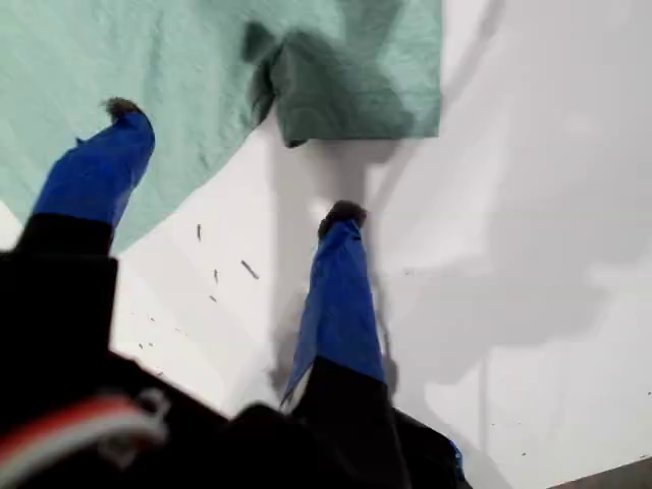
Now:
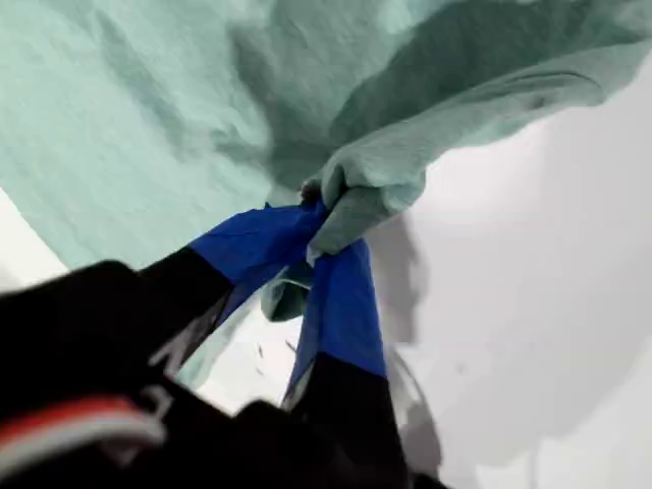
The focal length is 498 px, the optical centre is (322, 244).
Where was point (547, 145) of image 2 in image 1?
[484, 22]
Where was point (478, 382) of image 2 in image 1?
[429, 292]
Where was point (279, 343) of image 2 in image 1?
[232, 264]
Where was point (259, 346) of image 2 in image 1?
[212, 270]
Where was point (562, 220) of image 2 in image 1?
[501, 103]
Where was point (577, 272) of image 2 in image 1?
[517, 159]
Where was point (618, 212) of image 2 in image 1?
[552, 91]
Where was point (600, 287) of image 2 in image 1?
[539, 175]
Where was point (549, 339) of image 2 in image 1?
[494, 237]
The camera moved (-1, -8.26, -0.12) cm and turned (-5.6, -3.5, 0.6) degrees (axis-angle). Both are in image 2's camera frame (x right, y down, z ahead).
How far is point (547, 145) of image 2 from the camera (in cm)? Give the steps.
In image 1: (484, 22)
Lens distortion: small
Without the rotation = (484, 22) rotated by (5.6, 3.5, -0.6) degrees = (525, -47)
Shift in y = -47 - 145 = -192 px
Pixels from centre = -47 - 244 = -291 px
Depth = (focal length * move down - pixels from centre * move ahead) / shift = (498 * (-8.26) - (-291) * (-0.12)) / (-192) = (-4113.48 - 34.92) / (-192) = -4148.4 / (-192) = 21.6 cm
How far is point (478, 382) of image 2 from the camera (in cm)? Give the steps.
In image 1: (429, 292)
Lens distortion: small
Without the rotation = (429, 292) rotated by (5.6, 3.5, -0.6) degrees = (461, 242)
Shift in y = 242 - 382 = -140 px
Pixels from centre = 242 - 244 = -2 px
Depth = (focal length * move down - pixels from centre * move ahead) / shift = (498 * (-8.26) - (-2) * (-0.12)) / (-140) = (-4113.48 - 0.24) / (-140) = -4113.72 / (-140) = 29.4 cm
